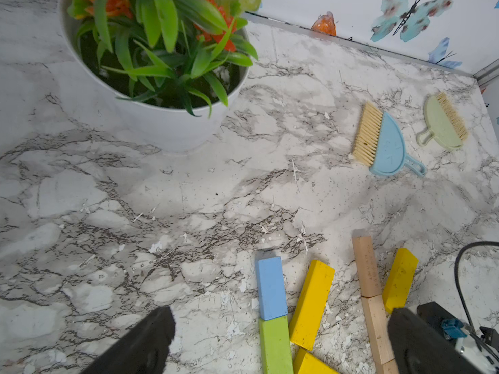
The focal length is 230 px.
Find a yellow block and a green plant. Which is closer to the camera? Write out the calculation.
Yellow block: at (308, 312), depth: about 26.6 cm
Green plant: at (173, 68), depth: about 13.6 cm
Compare the depths: 13.6 < 26.6
Answer: green plant
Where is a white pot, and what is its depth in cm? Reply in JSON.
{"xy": [169, 128], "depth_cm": 18.3}
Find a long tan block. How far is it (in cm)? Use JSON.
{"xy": [362, 243], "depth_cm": 32.0}
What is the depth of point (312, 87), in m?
0.369
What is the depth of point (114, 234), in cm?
22.5
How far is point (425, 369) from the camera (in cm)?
7.0
